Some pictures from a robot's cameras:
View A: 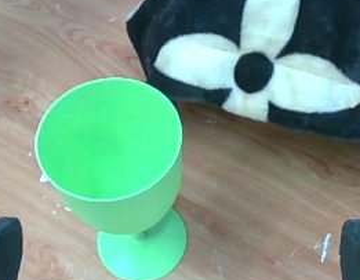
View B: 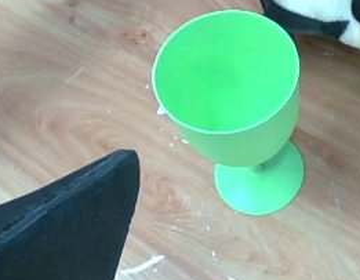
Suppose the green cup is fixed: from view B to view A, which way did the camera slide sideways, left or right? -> Right
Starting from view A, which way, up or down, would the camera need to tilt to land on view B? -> Down
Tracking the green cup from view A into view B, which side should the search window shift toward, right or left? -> Right
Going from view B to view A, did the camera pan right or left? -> Right
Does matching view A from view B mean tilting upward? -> Yes
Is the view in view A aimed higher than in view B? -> Yes
